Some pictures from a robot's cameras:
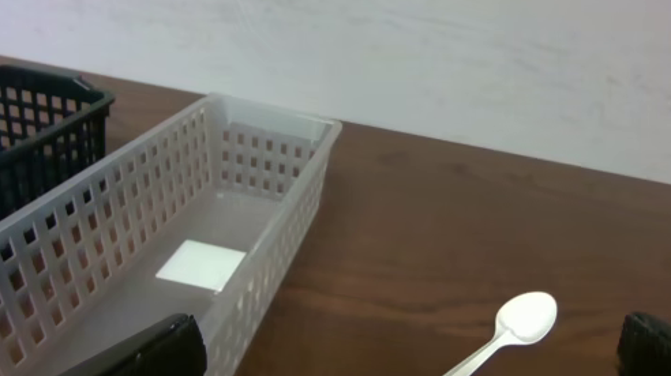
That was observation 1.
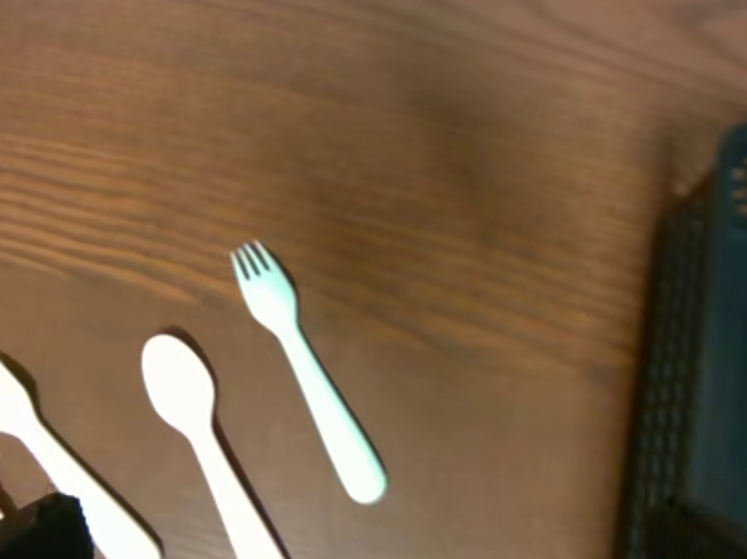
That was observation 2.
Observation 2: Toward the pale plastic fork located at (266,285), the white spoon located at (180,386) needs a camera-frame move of 4.5 centimeters to the right, 5.5 centimeters up and 1.1 centimeters forward.
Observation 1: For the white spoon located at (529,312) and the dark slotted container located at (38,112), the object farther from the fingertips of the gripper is the dark slotted container.
